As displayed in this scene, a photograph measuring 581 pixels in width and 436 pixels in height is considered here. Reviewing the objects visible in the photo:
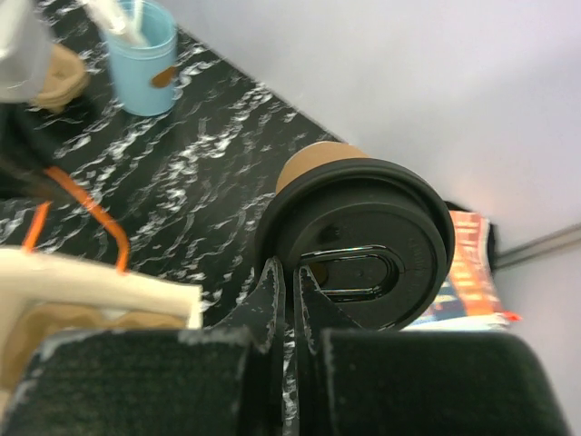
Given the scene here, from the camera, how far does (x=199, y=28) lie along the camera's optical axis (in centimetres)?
73.8

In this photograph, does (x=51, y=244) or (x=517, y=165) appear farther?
(x=517, y=165)

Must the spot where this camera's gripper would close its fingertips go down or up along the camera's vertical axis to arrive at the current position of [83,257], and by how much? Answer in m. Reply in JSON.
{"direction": "down", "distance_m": 0.035}

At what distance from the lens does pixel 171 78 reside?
0.61 metres

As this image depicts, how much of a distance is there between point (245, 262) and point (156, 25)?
41.9cm

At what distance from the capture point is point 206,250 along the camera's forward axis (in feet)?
1.96

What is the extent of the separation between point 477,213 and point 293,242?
0.71m

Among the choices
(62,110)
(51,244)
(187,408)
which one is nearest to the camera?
(187,408)

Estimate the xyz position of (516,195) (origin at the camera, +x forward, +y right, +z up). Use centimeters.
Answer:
(65.6, 41.3, 4.9)

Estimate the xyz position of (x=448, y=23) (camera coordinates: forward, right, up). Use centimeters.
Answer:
(49.6, 21.7, 28.0)

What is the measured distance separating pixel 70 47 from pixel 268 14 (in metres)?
0.38

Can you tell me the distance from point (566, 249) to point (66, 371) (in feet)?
2.61

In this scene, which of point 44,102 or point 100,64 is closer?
point 44,102

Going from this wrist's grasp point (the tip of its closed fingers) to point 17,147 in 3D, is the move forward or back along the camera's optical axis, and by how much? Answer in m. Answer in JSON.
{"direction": "forward", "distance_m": 0.072}

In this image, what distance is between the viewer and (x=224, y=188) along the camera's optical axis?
649 mm

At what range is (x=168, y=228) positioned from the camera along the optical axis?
0.59 meters

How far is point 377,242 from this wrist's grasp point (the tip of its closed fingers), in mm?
37

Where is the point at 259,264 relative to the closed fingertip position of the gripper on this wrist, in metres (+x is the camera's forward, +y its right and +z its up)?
(0.001, -0.013, 0.001)

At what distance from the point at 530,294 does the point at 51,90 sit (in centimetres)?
91.5

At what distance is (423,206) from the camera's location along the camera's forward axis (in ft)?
0.47

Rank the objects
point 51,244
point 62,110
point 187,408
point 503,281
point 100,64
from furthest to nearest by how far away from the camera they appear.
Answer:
1. point 503,281
2. point 100,64
3. point 62,110
4. point 51,244
5. point 187,408

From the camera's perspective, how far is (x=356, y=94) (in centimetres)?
66.8

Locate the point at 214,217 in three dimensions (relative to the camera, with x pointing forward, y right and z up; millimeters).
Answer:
(622, -139, 8)

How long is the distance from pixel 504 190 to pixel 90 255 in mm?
724

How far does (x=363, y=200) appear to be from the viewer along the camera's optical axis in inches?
5.19

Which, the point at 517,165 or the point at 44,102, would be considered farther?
the point at 517,165

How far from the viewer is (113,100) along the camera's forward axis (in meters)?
0.65
